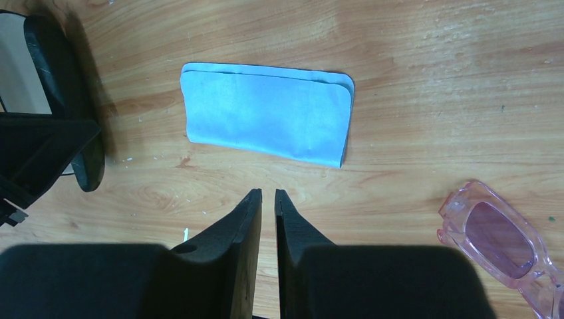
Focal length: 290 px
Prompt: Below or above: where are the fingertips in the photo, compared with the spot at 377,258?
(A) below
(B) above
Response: B

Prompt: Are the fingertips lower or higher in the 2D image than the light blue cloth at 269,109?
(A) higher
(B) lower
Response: B

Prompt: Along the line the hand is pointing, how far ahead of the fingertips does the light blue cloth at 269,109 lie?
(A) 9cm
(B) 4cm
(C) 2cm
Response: A

